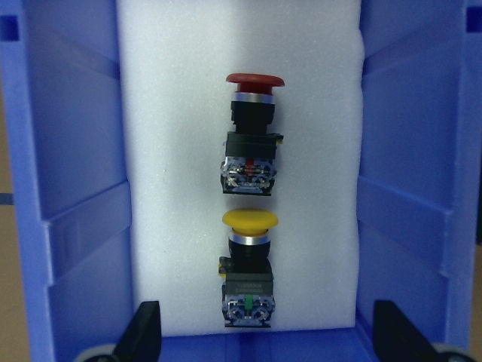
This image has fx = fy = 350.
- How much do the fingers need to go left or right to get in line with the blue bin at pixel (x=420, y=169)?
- My estimate is 3.0 in right.
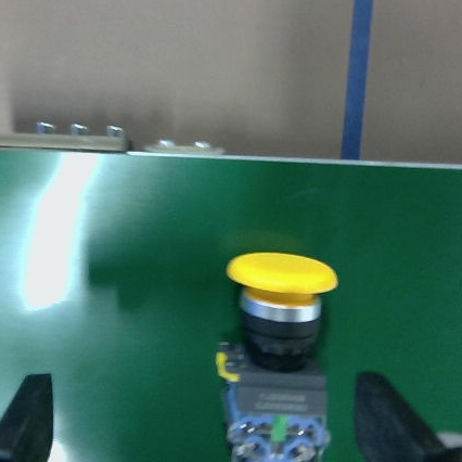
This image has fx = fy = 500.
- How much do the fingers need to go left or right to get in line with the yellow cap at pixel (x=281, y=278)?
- My estimate is 1.4 in right.
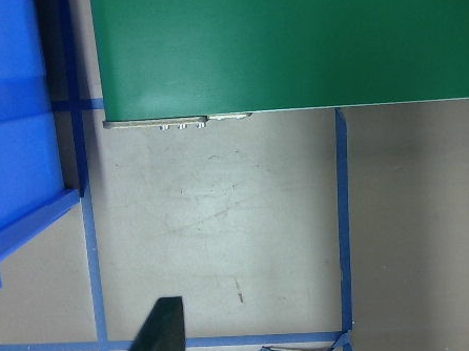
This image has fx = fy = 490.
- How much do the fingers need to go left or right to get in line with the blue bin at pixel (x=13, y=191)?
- My estimate is 9.0 in left.
